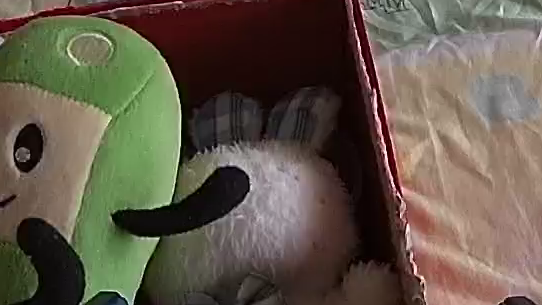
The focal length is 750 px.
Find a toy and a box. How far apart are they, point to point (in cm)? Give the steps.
Toy: pixel (263, 293), depth: about 23.5 cm
Box: pixel (268, 45), depth: about 32.2 cm
Difference across the image: about 8.8 cm
Depth difference = 32.2 - 23.5 = 8.7 cm
Distance = sqrt(difference across the image^2 + depth difference^2) = sqrt(8.8^2 + 8.7^2) = 12.4 cm
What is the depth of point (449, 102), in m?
0.428
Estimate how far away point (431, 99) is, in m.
0.431
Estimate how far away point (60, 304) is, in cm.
18.2
